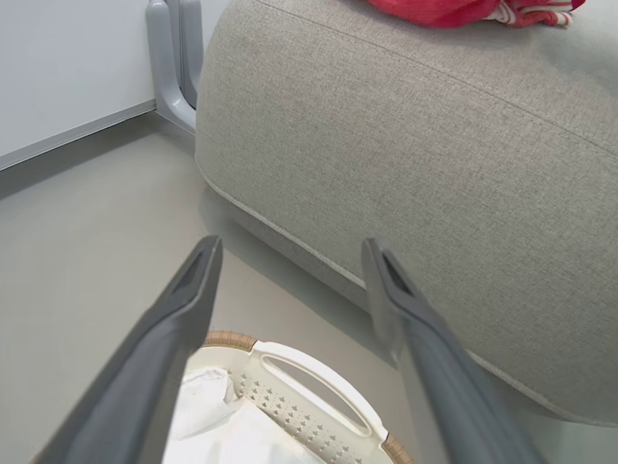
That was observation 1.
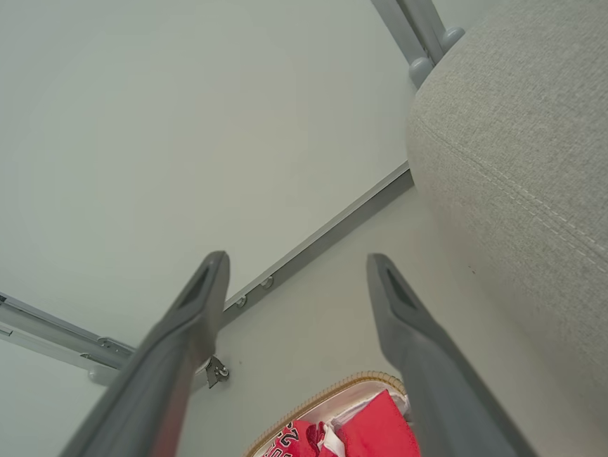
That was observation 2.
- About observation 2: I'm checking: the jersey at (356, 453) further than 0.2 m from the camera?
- Yes.
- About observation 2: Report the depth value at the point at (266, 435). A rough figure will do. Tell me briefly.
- Somewhere near 0.46 m.
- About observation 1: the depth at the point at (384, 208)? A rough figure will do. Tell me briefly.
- 0.30 m or so.
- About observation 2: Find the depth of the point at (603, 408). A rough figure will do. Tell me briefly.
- The camera is 0.21 m from the point at (603, 408).
